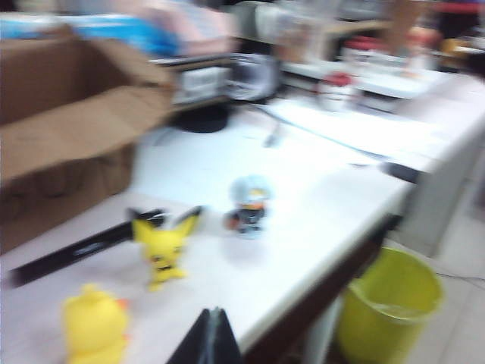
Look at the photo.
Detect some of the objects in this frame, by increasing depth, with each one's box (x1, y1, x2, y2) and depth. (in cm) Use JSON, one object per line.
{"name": "yellow pikachu figurine", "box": [64, 284, 128, 364], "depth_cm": 21.3}
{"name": "yellow pikachu figurine", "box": [133, 206, 202, 291], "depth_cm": 27.3}
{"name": "brown cardboard box", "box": [0, 32, 173, 253], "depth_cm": 28.8}
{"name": "black marker pen", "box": [12, 209, 164, 286], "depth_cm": 30.7}
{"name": "blue-haired figurine", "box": [227, 175, 272, 239], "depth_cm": 32.2}
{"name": "blue plastic bag", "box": [0, 14, 179, 56], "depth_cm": 48.6}
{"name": "white jar with red lid", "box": [317, 72, 355, 111], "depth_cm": 68.6}
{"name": "white jar with red lid", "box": [342, 36, 382, 76], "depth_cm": 71.8}
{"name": "yellow trash bin", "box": [336, 248, 443, 364], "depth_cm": 102.6}

